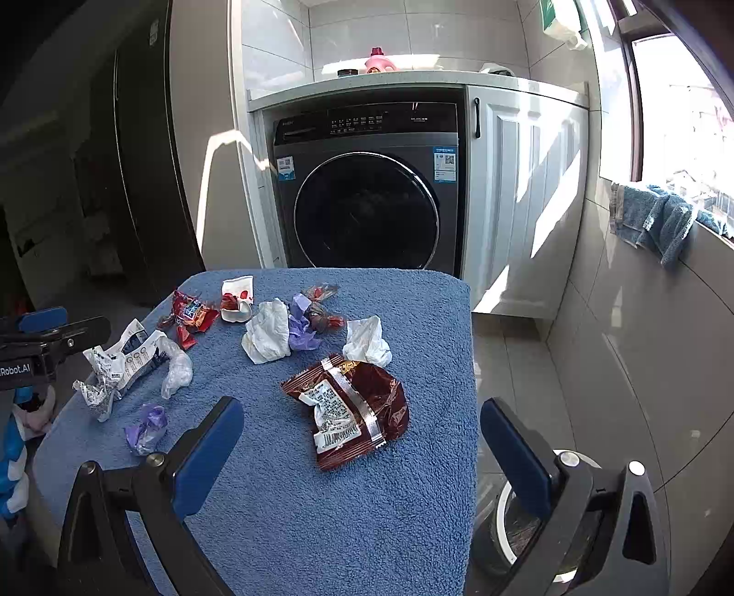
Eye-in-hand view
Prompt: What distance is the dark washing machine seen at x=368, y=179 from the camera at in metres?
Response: About 0.765m.

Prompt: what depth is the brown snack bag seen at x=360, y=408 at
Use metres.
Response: About 0.238m.

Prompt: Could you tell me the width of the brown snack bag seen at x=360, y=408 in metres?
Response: About 0.083m.

